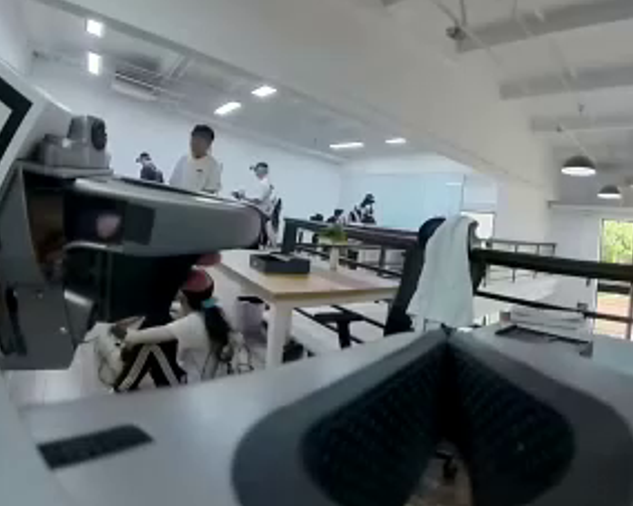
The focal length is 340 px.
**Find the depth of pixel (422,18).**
Estimated at 355.1 cm.

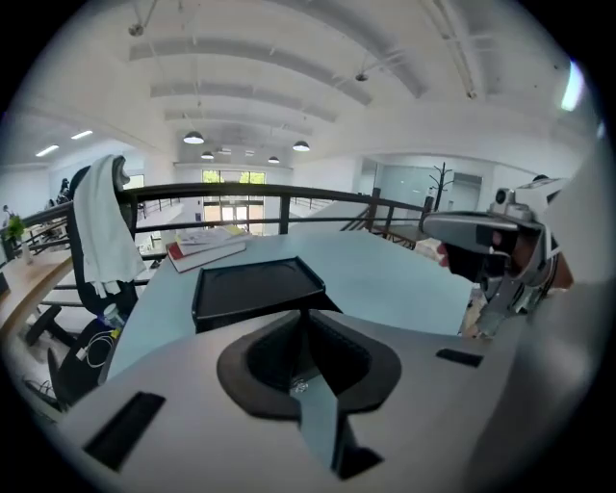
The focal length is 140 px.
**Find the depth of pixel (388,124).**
Estimated at 298.0 cm.

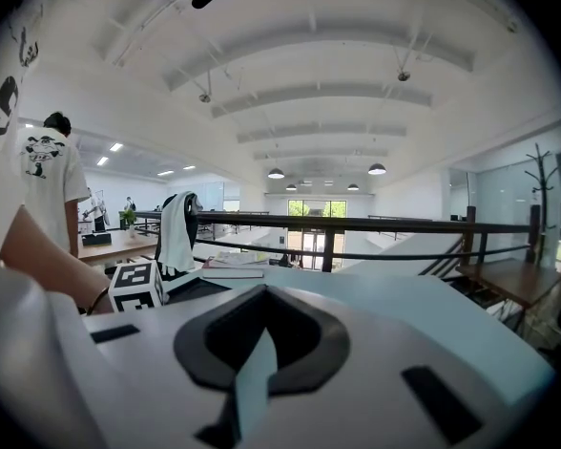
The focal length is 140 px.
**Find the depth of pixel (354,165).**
Estimated at 598.0 cm.

